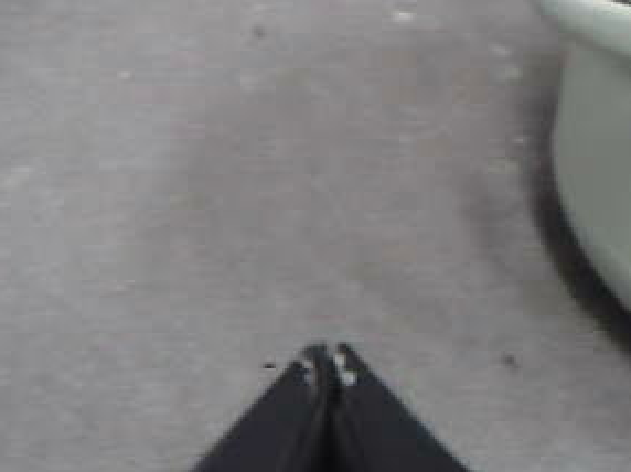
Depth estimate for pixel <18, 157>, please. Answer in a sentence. The distance from the camera to pixel <18, 157> is 41.0 cm.
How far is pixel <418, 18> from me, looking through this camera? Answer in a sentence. From where the picture was taken, pixel <418, 18> is about 51.7 cm away.
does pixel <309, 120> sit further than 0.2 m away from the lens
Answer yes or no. yes
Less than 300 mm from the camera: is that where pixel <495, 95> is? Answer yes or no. no
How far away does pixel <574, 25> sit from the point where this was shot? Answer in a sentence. The camera is separated from pixel <574, 25> by 22.6 cm.
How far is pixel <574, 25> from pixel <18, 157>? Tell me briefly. Straight-line distance, pixel <574, 25> to pixel <18, 157>: 25.9 cm.
